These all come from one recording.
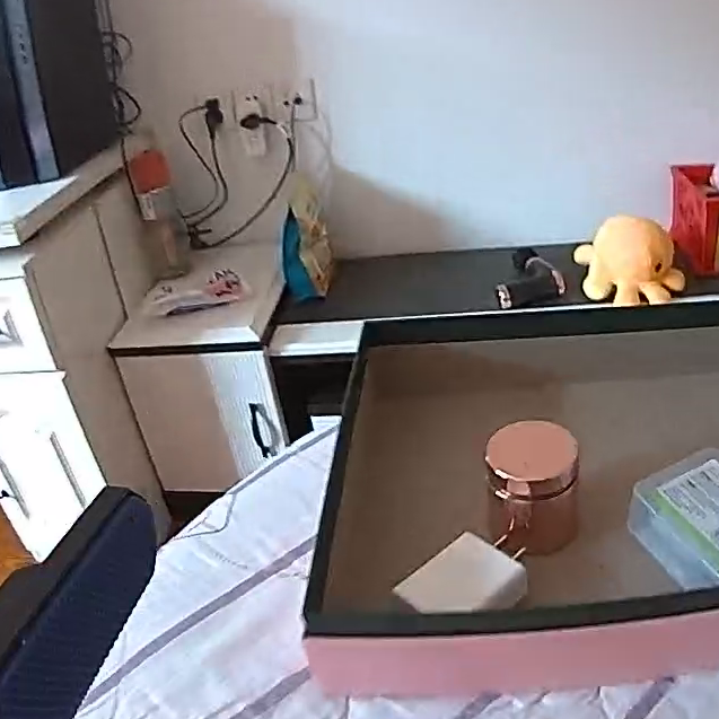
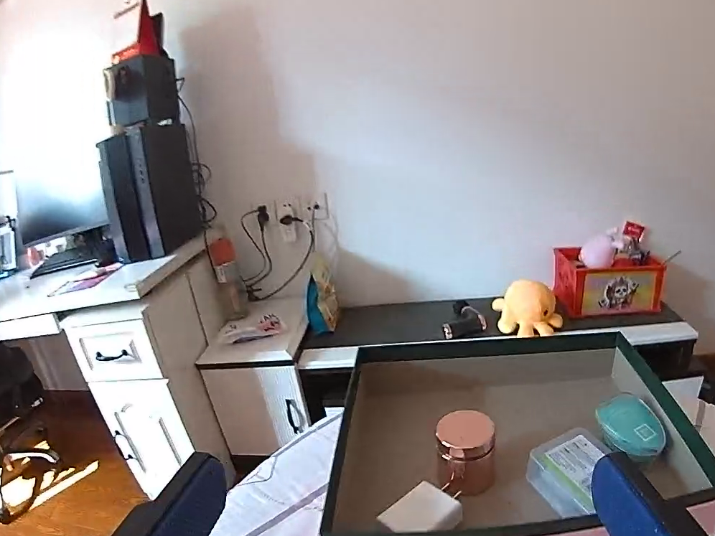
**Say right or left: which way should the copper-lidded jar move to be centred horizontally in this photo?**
Left

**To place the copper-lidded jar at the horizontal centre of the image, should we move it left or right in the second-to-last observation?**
Left

